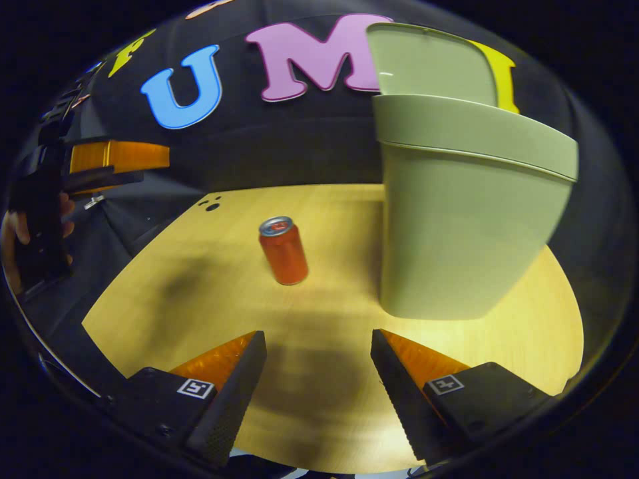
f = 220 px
z offset the spot at pixel (428, 330) from the spot at pixel (497, 269): 7.1 cm
the spot at pixel (254, 121) depth: 47.4 cm
the spot at pixel (200, 346) range from camera: 25.8 cm
the spot at pixel (355, 394) depth from viewpoint: 18.0 cm
nearer of the spot at pixel (182, 360) and the spot at pixel (168, 295): the spot at pixel (182, 360)
the spot at pixel (254, 121) ↔ the spot at pixel (168, 295) distance: 53.0 cm
